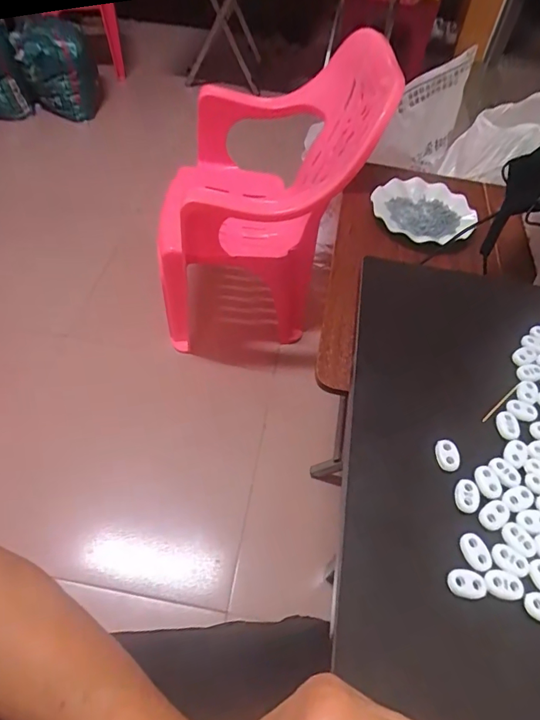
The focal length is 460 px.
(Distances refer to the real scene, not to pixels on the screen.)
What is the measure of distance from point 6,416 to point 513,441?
5.858 ft

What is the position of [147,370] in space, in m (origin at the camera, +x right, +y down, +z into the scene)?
(-0.431, 0.036, 1.602)

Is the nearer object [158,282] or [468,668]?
[468,668]

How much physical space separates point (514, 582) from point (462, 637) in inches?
1.80

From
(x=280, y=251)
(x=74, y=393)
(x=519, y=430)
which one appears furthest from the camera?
(x=74, y=393)

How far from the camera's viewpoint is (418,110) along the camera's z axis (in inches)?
47.32

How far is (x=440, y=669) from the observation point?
0.264 metres

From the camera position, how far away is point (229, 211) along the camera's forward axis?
0.991 m

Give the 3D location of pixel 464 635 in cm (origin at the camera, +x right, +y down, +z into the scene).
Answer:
(11.4, 16.1, 26.8)

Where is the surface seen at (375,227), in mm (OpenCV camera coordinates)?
(191, -239, 827)

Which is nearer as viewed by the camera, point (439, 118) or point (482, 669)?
point (482, 669)

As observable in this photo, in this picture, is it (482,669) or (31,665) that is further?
(482,669)

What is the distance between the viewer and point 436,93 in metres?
1.185

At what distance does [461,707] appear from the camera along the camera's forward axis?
25.5 cm

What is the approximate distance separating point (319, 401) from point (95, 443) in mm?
994

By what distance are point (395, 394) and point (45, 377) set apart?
1395mm

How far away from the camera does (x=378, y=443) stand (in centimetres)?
70.6

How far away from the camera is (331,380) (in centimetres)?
64.0

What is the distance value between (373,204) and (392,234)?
7.2 centimetres

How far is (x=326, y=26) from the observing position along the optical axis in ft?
7.771

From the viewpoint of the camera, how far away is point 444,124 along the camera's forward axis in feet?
4.148

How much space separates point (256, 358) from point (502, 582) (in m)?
1.117

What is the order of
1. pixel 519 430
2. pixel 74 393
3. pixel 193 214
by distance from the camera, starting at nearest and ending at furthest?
pixel 519 430
pixel 193 214
pixel 74 393
